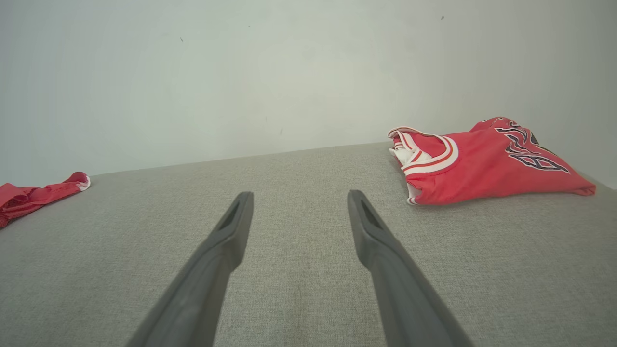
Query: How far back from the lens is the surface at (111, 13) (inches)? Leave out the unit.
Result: 20.0
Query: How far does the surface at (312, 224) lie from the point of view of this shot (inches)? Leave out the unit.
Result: 10.1
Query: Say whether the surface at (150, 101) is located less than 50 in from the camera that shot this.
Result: yep
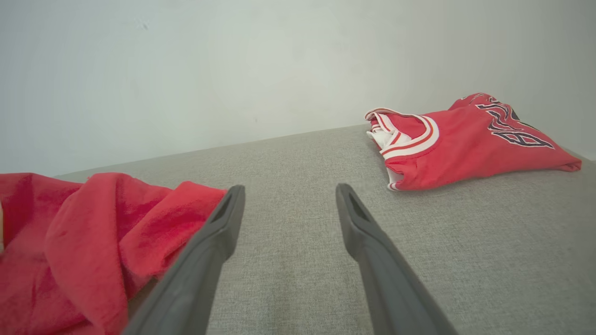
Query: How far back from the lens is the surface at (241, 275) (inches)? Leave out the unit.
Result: 7.3
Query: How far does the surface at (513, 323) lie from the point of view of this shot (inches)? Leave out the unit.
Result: 5.2
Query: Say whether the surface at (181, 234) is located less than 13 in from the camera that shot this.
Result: yep
